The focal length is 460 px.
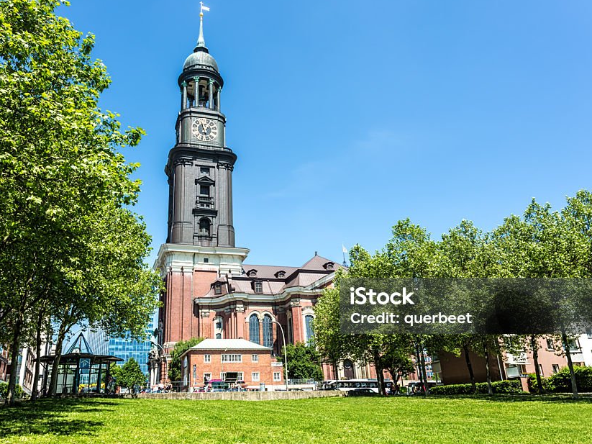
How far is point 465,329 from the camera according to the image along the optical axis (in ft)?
105

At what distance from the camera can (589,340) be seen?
57503mm

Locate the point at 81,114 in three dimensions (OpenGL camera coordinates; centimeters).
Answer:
(-624, 312, -1307)

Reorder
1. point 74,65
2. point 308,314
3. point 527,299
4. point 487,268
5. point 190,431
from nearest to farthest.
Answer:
point 190,431 → point 74,65 → point 527,299 → point 487,268 → point 308,314

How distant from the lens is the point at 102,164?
556 inches

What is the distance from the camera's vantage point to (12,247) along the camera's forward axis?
1738 centimetres

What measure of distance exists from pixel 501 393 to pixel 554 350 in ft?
15.4

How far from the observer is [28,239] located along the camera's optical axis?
1594cm

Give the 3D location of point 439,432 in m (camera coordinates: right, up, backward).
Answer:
(4.04, -5.94, -13.29)

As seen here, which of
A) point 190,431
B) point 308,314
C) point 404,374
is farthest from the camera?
point 308,314

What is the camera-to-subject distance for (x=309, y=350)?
64.3m

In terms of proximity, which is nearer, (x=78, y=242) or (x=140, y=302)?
(x=78, y=242)

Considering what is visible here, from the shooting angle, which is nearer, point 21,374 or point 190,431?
point 190,431

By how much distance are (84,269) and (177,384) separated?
42.2m

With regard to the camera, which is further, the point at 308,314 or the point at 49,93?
the point at 308,314

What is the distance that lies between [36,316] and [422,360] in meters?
28.7

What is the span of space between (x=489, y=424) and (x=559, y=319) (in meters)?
17.4

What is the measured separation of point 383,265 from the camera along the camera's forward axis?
120ft

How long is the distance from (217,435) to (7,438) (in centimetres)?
529

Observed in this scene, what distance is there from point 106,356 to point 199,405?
20.6m

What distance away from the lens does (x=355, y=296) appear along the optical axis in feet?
120

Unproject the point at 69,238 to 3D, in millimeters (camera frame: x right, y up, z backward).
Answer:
(-7941, -582, -15687)

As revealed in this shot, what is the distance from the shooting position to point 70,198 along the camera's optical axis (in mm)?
14398
